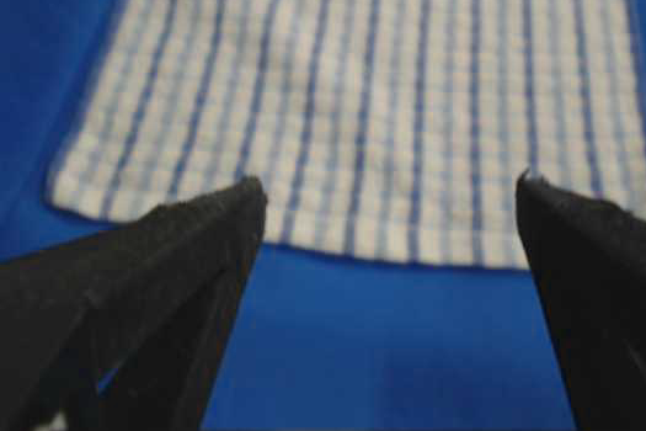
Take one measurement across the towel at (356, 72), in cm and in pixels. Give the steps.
Real span ≈ 26.4 cm
Endpoints: (92, 72), (641, 72)
Apparent span = 641 - 92 = 549 px
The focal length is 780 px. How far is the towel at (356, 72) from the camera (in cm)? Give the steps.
Distance from the camera = focal length · real span / apparent span = 780 · 26.4 / 549 = 37.5 cm
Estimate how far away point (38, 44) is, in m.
0.379
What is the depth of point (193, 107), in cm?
36.5
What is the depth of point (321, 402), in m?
0.291
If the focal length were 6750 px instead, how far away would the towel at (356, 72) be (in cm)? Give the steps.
Distance from the camera = focal length · real span / apparent span = 6750 · 26.4 / 549 = 324.6 cm
